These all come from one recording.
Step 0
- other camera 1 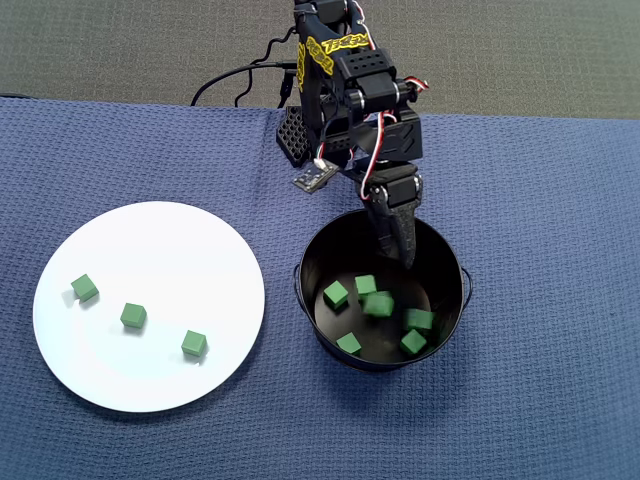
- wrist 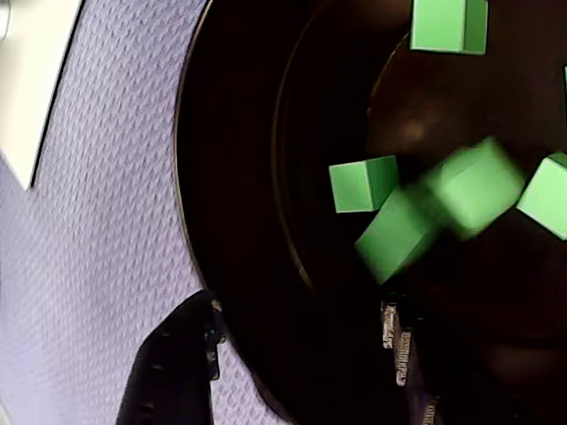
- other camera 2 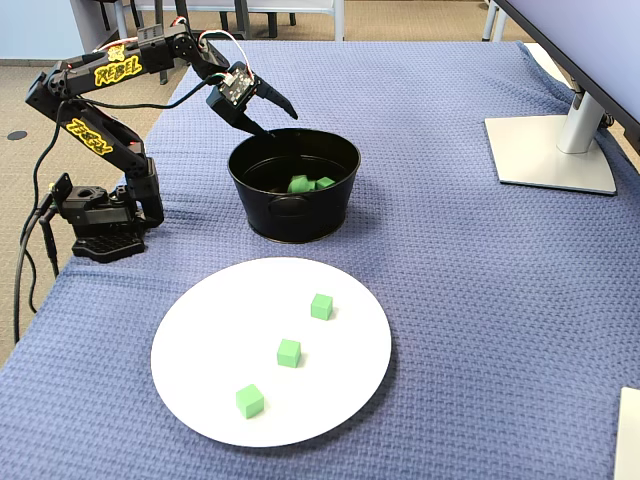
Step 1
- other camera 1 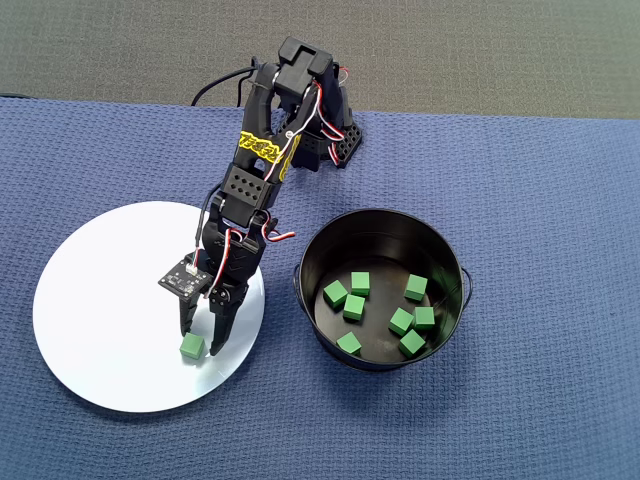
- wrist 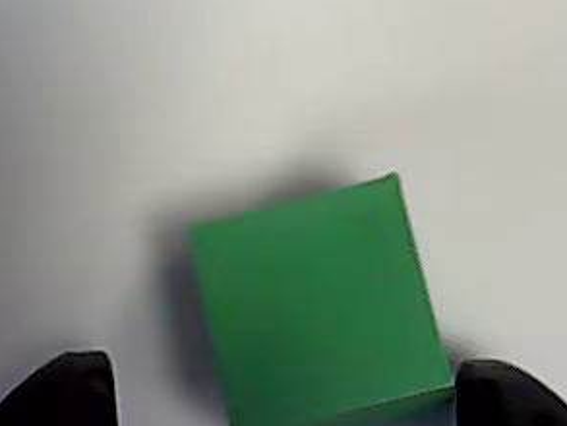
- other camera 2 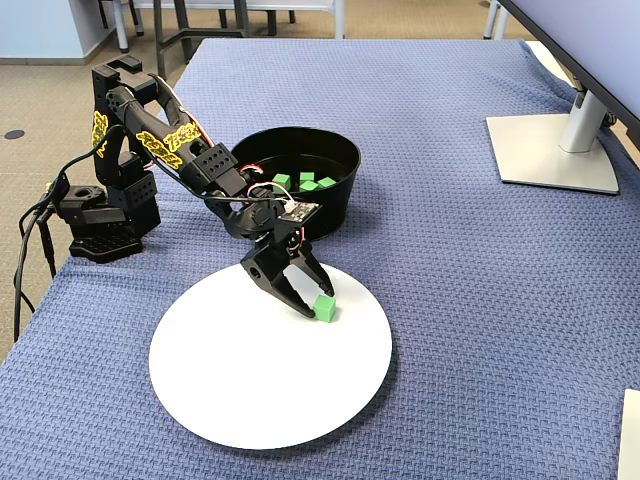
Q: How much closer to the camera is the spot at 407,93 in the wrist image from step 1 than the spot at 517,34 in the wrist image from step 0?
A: 20mm
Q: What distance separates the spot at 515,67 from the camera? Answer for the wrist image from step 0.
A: 147mm
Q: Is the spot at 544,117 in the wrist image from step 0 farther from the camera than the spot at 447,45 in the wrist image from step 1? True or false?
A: true
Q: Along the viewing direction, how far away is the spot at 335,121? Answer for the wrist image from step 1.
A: 122mm
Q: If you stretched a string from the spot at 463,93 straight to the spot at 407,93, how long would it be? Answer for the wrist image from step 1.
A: 7mm
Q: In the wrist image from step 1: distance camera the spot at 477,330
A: 117mm
